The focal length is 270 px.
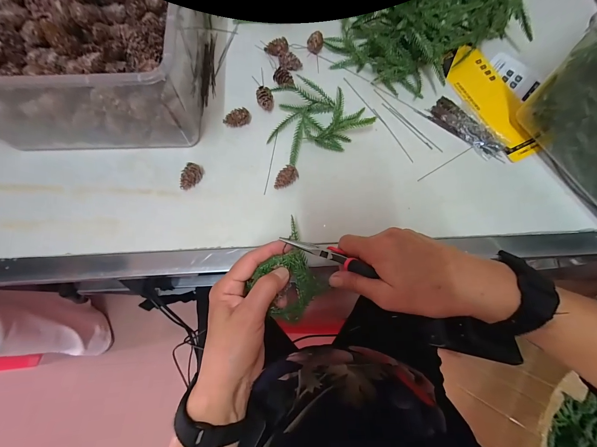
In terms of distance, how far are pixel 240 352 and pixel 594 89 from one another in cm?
44.2

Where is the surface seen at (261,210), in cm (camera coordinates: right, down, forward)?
(-4.9, -1.8, 35.6)

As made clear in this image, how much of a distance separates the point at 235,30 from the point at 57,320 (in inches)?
36.08

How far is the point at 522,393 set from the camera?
1.950 ft

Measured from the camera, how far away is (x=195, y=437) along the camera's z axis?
22.0 centimetres

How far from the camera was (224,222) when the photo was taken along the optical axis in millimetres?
351

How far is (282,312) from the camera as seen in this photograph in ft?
0.867

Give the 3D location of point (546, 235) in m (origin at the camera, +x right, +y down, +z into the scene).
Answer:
(0.329, 0.016, 0.358)

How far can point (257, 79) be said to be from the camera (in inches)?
15.88

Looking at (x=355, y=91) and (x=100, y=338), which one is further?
(x=100, y=338)

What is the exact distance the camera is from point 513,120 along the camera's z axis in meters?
0.394

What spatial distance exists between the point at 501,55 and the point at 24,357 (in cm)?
154.0

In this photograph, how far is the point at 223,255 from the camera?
0.341 meters

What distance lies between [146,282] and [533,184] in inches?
24.47

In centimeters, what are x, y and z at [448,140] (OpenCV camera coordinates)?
(21.3, -11.8, 38.4)

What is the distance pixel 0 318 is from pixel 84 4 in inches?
28.38

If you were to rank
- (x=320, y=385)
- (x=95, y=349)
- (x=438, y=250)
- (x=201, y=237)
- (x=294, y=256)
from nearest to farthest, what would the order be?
1. (x=438, y=250)
2. (x=294, y=256)
3. (x=320, y=385)
4. (x=201, y=237)
5. (x=95, y=349)

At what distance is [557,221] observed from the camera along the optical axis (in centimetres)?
36.9

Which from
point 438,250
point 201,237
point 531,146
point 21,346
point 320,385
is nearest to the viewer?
point 438,250

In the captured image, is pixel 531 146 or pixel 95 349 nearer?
pixel 531 146

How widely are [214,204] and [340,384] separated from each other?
0.265m

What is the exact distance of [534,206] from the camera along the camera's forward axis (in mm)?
374

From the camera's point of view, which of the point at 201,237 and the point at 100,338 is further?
the point at 100,338
